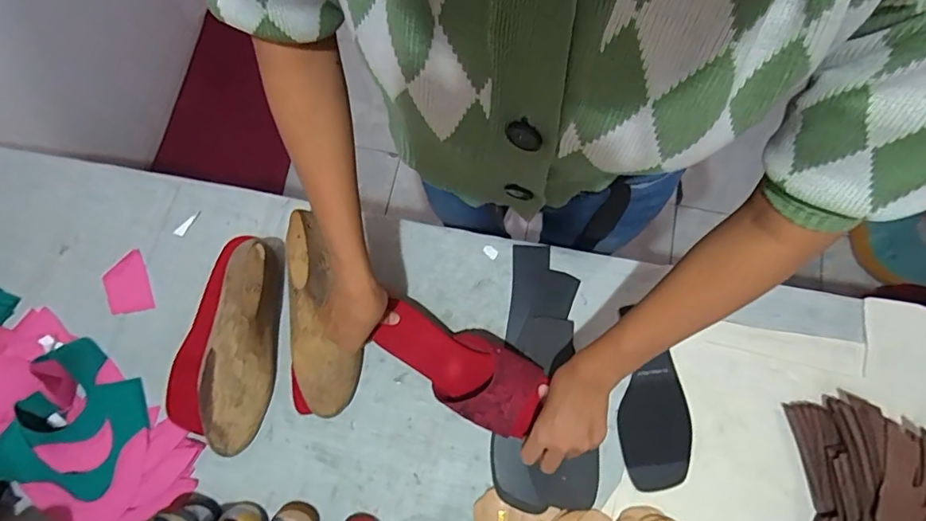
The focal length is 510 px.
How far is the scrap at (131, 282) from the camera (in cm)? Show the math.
Opposite edges: (130, 250), (145, 310)
Real span ≈ 7.9 cm
Span in pixels = √((145 − 130)² + (310 − 250)²) = 62 px
Depth = focal length × real span / span in pixels = 510 × 7.9 / 62 = 65.0 cm
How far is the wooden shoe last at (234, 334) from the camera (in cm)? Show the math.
Opposite edges: (258, 238), (223, 455)
Real span ≈ 25.5 cm
Span in pixels = √((258 − 223)² + (455 − 238)²) = 220 px
Depth = focal length × real span / span in pixels = 510 × 25.5 / 220 = 59.1 cm
